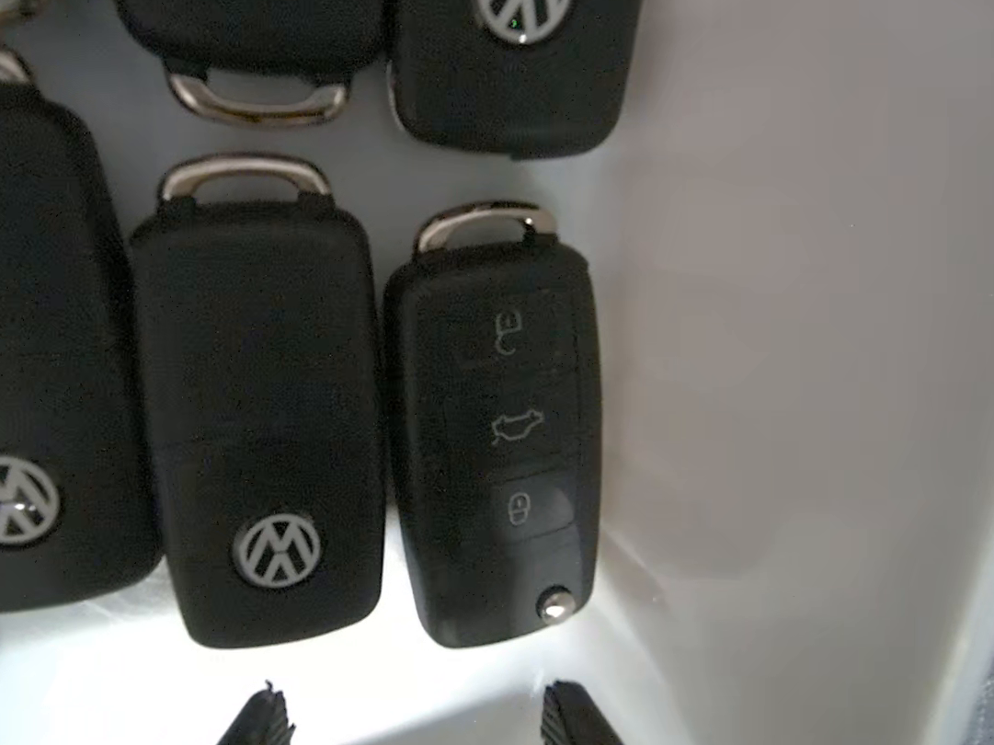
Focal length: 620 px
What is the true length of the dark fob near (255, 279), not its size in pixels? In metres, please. 0.066
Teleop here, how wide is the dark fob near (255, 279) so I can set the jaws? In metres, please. 0.031
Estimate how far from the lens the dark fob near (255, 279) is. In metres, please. 0.079
